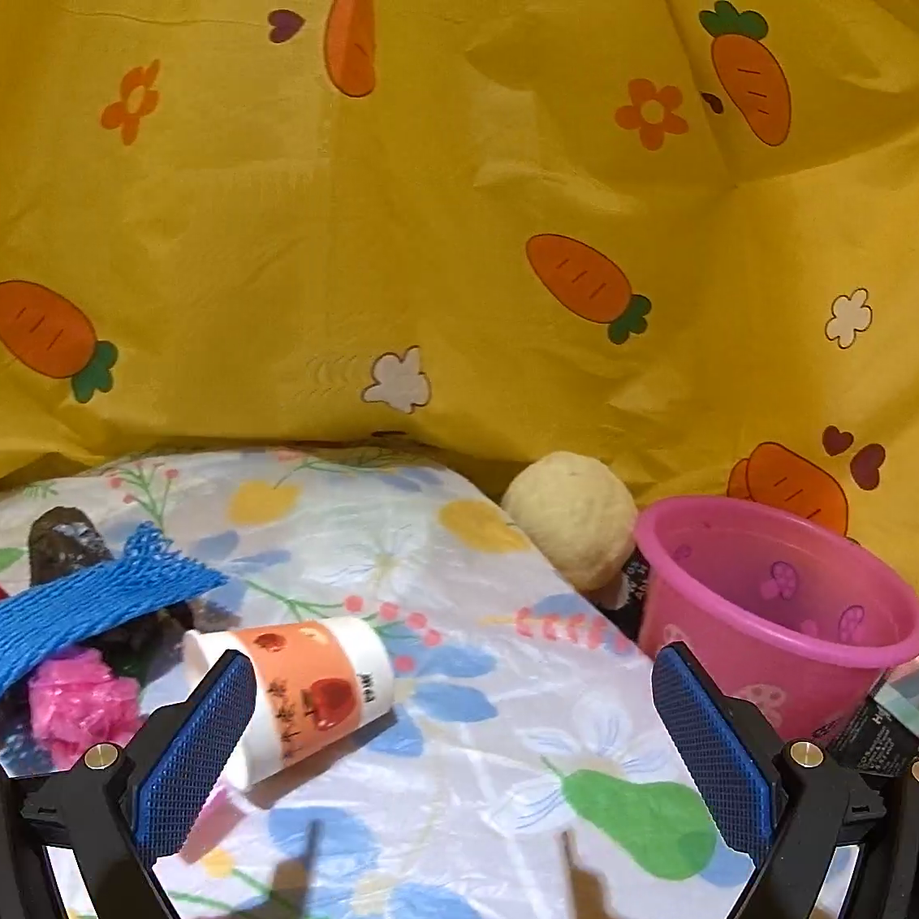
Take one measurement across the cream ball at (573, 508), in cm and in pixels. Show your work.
Real span ~ 13.5 cm
Opposite edges: (533, 463), (624, 564)
Apparent span = sqrt((624 - 533)**2 + (564 - 463)**2) = 136 px
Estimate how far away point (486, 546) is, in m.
0.39
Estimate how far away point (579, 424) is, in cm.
58.6
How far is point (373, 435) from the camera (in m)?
0.49
